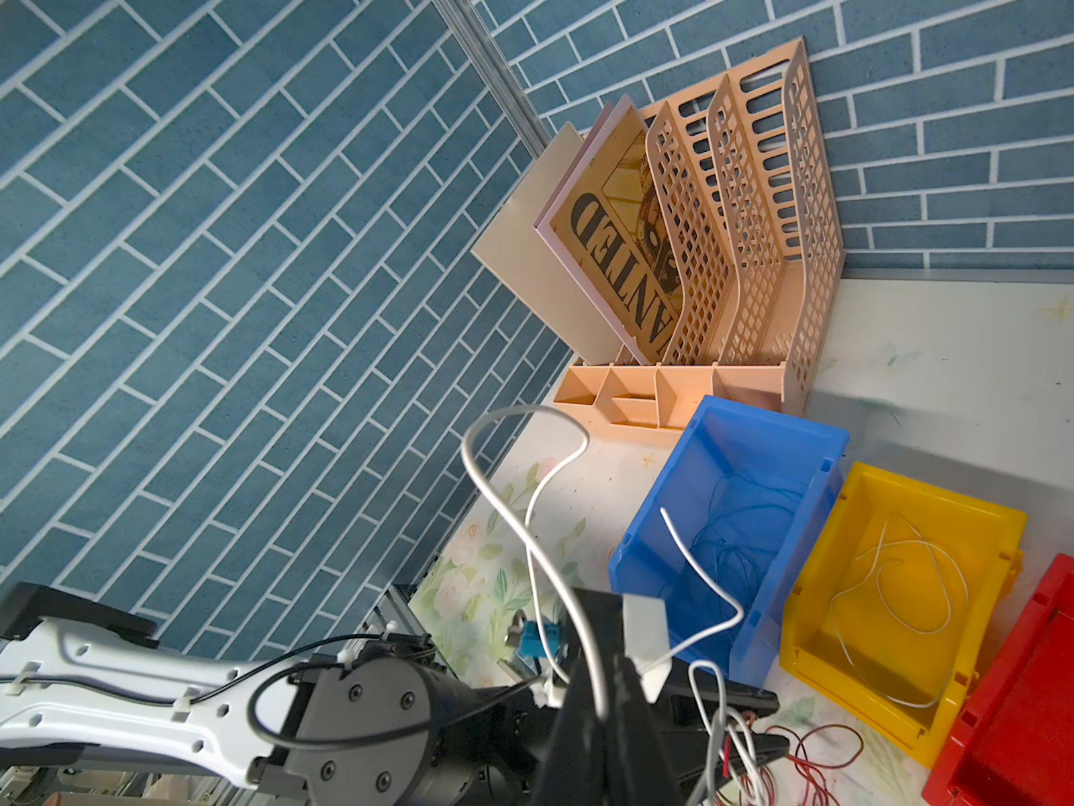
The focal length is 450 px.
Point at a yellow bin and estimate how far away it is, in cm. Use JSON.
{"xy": [910, 636], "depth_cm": 39.0}
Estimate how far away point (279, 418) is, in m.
0.630
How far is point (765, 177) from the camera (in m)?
0.601
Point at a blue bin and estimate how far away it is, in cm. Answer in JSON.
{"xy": [749, 482], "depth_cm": 54.0}
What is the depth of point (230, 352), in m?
0.579
